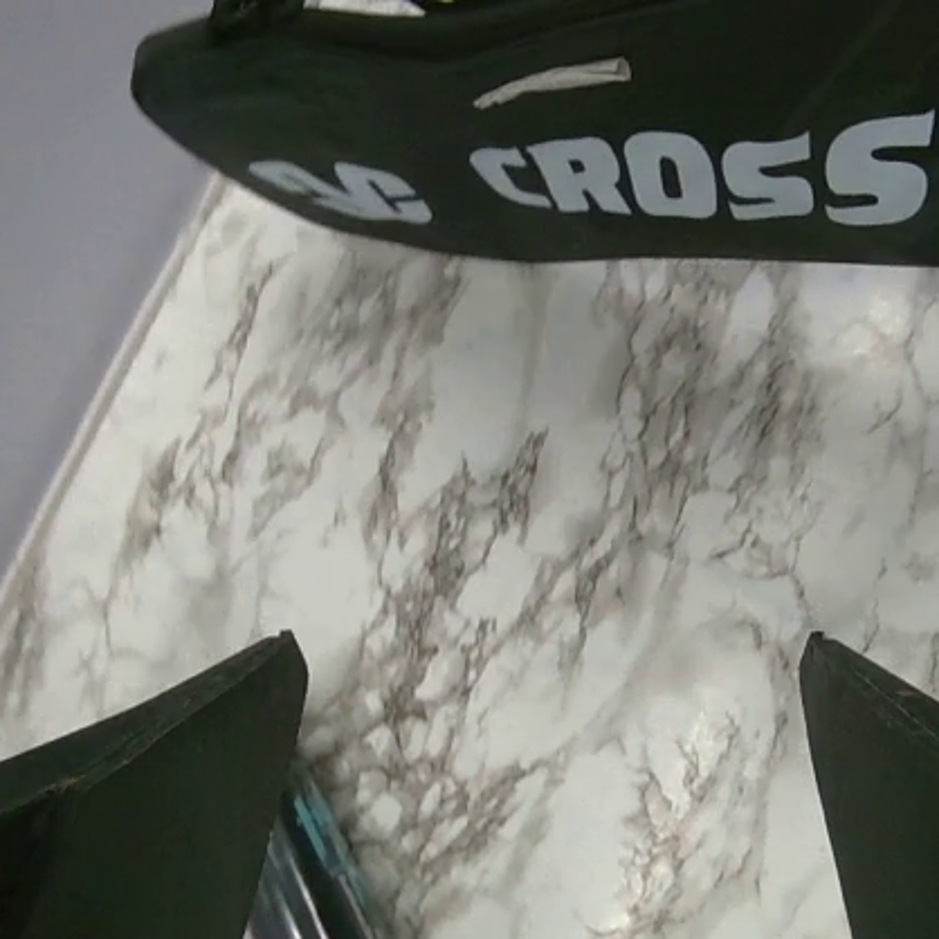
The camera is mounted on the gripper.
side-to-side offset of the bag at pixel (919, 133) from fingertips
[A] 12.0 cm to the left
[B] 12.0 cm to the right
[B] 12.0 cm to the right
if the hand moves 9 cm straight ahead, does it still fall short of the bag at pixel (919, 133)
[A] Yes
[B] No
[A] Yes
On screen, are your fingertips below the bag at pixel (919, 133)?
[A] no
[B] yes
[B] yes
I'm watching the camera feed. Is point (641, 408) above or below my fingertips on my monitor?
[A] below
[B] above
[B] above
